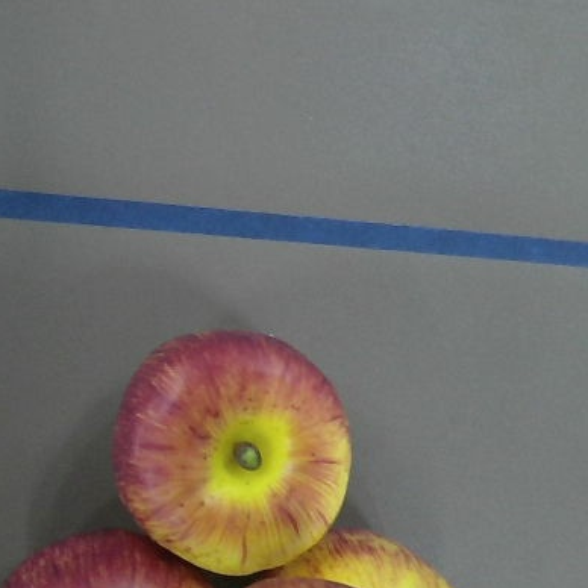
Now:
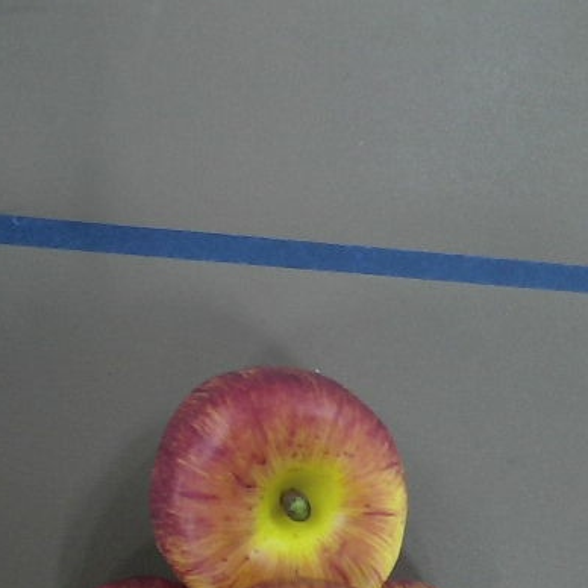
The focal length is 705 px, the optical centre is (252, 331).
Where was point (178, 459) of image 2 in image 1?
[137, 414]
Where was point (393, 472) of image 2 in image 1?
[337, 423]
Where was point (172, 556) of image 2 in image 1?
[133, 504]
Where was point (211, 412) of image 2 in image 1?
[167, 370]
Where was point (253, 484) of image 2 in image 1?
[207, 435]
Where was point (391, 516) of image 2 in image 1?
[335, 463]
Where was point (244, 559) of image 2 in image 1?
[200, 505]
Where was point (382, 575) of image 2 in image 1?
[328, 518]
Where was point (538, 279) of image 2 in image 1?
[478, 248]
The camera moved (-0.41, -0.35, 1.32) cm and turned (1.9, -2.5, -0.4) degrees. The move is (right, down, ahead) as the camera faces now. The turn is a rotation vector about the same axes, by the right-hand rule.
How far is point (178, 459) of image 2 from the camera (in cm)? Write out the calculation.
Same point in image 1: (137, 414)
Lens distortion: small
With the camera's turn undone = (137, 414) rotated by (-1.9, 2.5, 0.4) degrees = (167, 437)
Parallax in y = 437 - 459 = -22 px
Pixels from centre = 437 - 331 = 106 px
Depth = (focal length * move down - pixels from centre * move ahead) / parallax = (705 * (-0.35) - 106 * 1.32) / (-22) = (-246.75 - 139.92) / (-22) = -386.67 / (-22) = 17.6 cm
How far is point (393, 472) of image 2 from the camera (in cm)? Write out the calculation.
Same point in image 1: (337, 423)
Lens distortion: small
With the camera's turn undone = (337, 423) rotated by (-1.9, 2.5, 0.4) degrees = (368, 448)
Parallax in x = 368 - 393 = -25 px
Pixels from centre = 368 - 252 = 116 px
Depth = (focal length * move right - pixels from centre * move ahead) / parallax = (705 * (-0.41) - 116 * 1.32) / (-25) = (-289.05 - 153.12) / (-25) = -442.17 / (-25) = 17.7 cm
